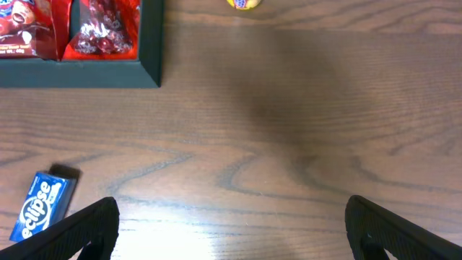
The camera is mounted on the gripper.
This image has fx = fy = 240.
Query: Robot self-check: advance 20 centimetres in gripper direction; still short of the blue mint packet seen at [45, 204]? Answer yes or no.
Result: no
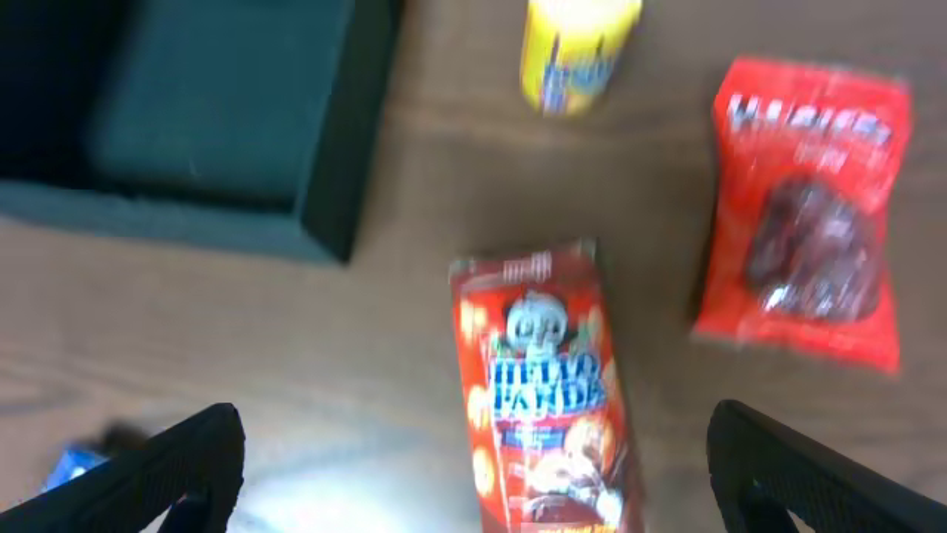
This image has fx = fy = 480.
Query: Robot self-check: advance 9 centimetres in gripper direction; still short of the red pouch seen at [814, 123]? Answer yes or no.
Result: yes
